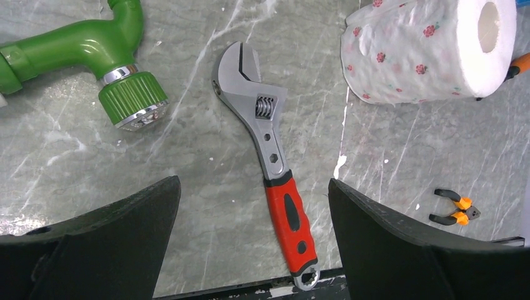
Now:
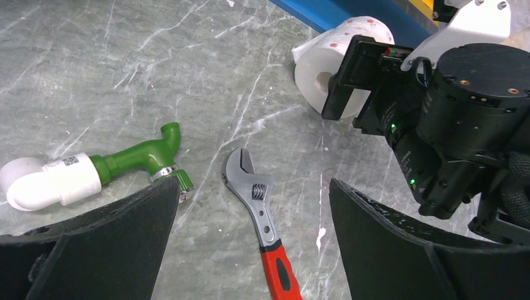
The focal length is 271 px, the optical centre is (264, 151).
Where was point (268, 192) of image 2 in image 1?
[278, 108]
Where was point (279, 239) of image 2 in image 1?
[289, 170]
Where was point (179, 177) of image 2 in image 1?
[144, 83]
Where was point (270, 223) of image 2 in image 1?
[279, 150]
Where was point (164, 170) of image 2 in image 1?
[116, 71]
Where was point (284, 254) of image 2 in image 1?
[294, 188]
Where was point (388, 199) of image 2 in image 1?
[423, 121]
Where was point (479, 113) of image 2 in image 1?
moved
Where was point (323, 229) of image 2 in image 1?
[343, 157]
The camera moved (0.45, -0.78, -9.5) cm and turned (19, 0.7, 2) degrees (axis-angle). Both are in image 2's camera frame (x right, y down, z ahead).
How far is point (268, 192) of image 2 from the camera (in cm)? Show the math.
In image 1: (278, 108)
Lens distortion: small
Without the rotation = (278, 108) rotated by (-19, -0.7, -2) degrees = (275, 198)
Disparity in x = 275 - 268 = 7 px, too small to triangulate
Estimated depth ≈ 34.0 cm
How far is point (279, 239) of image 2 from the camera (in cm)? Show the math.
In image 1: (289, 170)
Lens distortion: small
Without the rotation = (289, 170) rotated by (-19, -0.7, -2) degrees = (290, 265)
Disparity in y = 265 - 239 = 26 px
Pixels from centre = 265 - 151 = 114 px
Depth = (focal length · move down - pixels from centre · move ahead) / disparity = (271 · (-0.78) - 114 · (-9.5)) / 26 = (-211.38 - (-1083)) / 26 = 871.62 / 26 = 33.5 cm
